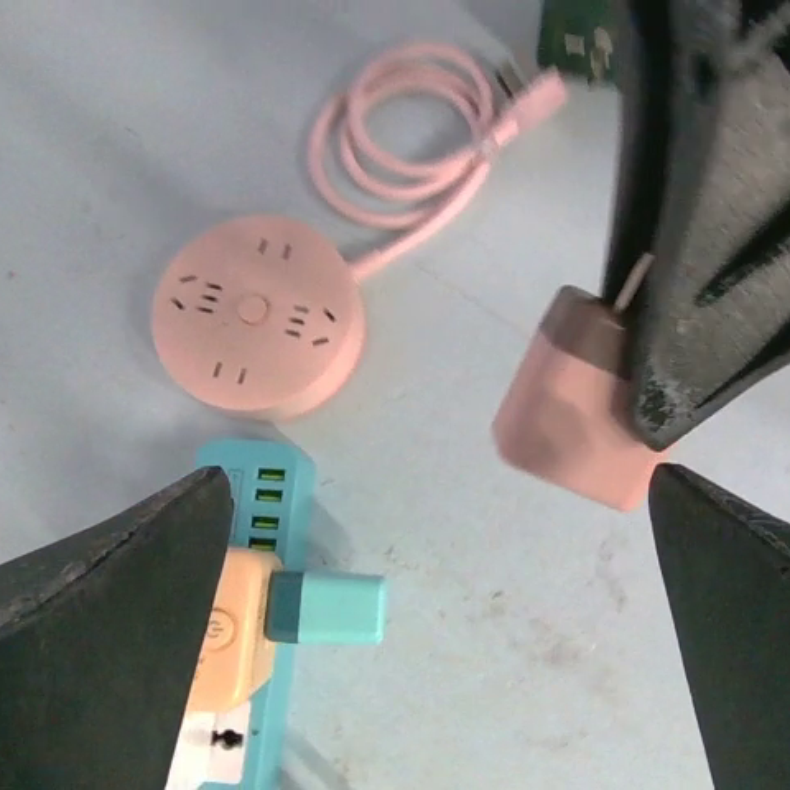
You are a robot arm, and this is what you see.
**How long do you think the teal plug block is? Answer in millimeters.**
43 millimetres

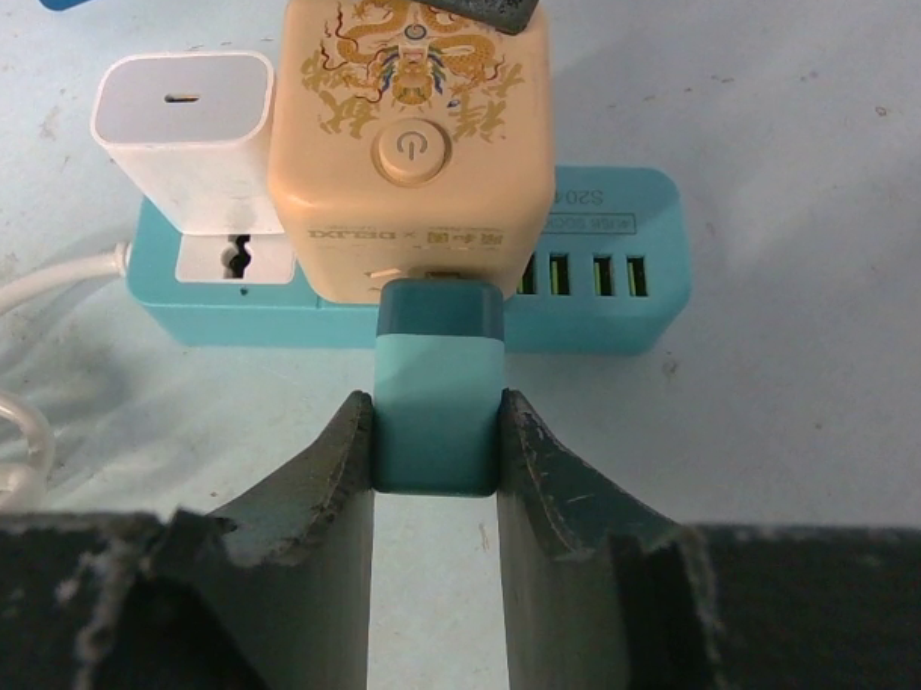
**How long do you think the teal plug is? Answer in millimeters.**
43 millimetres

